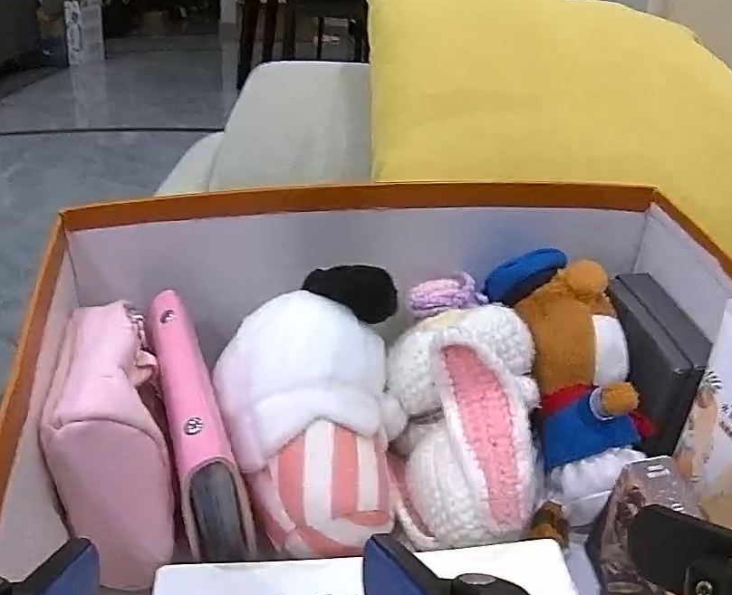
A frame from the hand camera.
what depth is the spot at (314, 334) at Approx. 25.2 cm.
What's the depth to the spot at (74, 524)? Approx. 20.1 cm.
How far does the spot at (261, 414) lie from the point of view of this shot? Approx. 23.4 cm.
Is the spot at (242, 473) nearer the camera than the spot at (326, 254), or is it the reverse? The spot at (242, 473).
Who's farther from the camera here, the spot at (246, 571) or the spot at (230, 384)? The spot at (230, 384).
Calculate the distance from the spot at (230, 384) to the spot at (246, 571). Approx. 7.2 cm.
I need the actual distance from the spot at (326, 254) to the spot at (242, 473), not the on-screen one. Approx. 10.2 cm.
